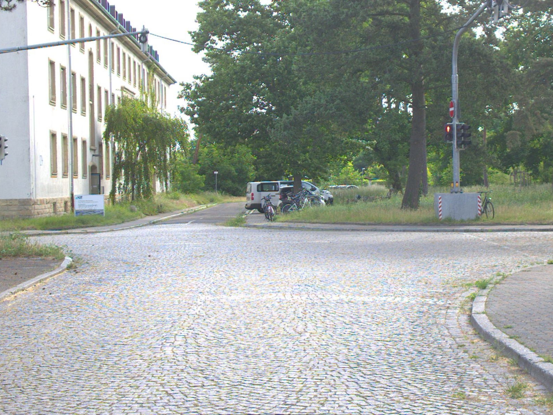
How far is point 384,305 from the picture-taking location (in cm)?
1515

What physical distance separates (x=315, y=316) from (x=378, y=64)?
36323mm

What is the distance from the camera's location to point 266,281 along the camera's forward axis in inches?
730

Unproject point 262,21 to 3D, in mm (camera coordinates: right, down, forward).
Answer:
(-705, -9366, 60048)

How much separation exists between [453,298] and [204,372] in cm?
718

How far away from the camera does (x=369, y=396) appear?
8639 millimetres

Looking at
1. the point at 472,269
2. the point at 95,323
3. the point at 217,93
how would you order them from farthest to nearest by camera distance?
the point at 217,93, the point at 472,269, the point at 95,323

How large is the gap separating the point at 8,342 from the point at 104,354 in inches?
67.3

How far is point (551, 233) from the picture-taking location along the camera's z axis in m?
33.0

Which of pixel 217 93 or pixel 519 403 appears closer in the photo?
pixel 519 403

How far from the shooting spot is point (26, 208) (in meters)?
52.3

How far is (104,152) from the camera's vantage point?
69278 mm

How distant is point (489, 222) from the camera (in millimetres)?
39708

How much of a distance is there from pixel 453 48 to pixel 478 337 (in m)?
33.0

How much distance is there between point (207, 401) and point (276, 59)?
170 ft

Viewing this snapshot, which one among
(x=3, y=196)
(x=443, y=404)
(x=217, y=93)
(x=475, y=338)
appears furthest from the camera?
(x=217, y=93)

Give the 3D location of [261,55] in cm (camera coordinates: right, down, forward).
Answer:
(-75, -746, 5856)

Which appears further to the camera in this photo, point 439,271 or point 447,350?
point 439,271

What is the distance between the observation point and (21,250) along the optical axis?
2413 centimetres

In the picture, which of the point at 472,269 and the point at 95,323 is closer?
the point at 95,323

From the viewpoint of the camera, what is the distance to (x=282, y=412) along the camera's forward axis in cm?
800

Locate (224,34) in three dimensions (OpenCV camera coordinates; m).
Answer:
(-2.71, -8.96, 61.58)

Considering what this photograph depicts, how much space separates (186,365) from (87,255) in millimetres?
17226
